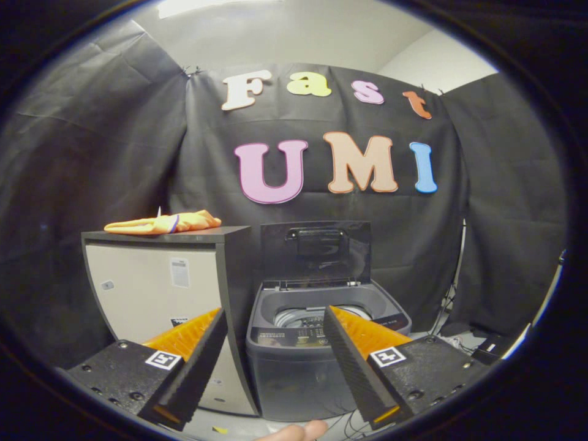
Operator: From the camera's point of view, is the metal drum at pixel column 294, row 315 or point column 362, row 342 farther away?
Robot: That's the metal drum at pixel column 294, row 315.
Operator: In this picture, how far from the camera is the orange garment at pixel column 163, row 223?
Robot: It's 323 millimeters away.
Operator: Estimate the distance from the camera to the small grey top-loading washing machine at pixel column 312, row 361.
Robot: Its depth is about 285 millimeters.
Operator: depth from camera for the tall cabinet at pixel column 158, row 288
Robot: About 318 millimeters.
Operator: Seen from the camera, which is farther off, point column 358, row 334 or point column 239, row 167?
Robot: Point column 239, row 167, it's more distant.
Operator: From this vantage point, how far off is point column 128, row 256?
Robot: Depth: 313 millimeters.
Operator: Point column 424, row 275 vs point column 208, row 300: is the first one nearer the camera? Answer yes or no.
Robot: No.
